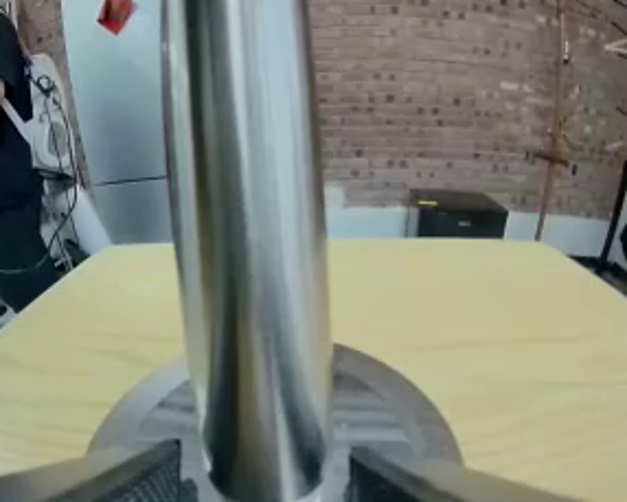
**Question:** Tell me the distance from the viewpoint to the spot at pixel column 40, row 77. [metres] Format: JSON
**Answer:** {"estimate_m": 0.882}

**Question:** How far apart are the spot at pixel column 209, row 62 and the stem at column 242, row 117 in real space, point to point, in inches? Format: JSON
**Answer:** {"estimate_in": 0.7}

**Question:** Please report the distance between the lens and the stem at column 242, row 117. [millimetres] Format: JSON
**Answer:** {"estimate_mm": 71}

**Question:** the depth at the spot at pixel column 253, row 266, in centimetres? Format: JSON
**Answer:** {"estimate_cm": 7.1}

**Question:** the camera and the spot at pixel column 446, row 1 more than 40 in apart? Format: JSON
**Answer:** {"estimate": true}

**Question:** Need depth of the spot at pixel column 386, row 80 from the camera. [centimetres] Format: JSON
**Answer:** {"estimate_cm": 168.5}

